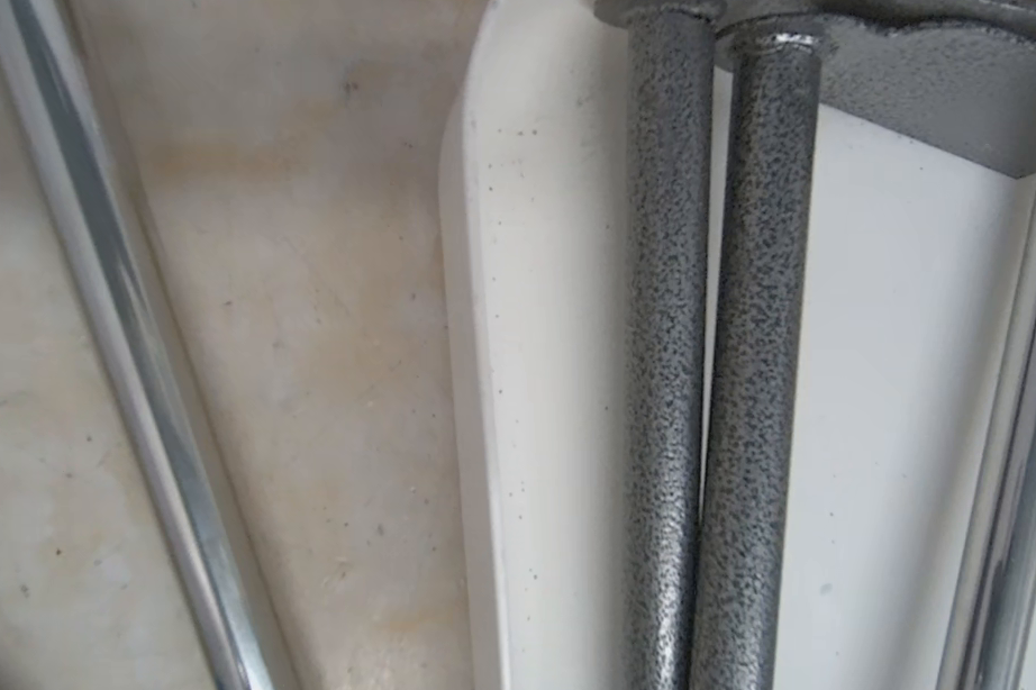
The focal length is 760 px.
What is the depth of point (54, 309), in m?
0.19
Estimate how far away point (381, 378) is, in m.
0.21
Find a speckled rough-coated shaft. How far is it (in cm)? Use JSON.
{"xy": [770, 56], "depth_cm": 19.1}
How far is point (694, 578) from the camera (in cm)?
20.7
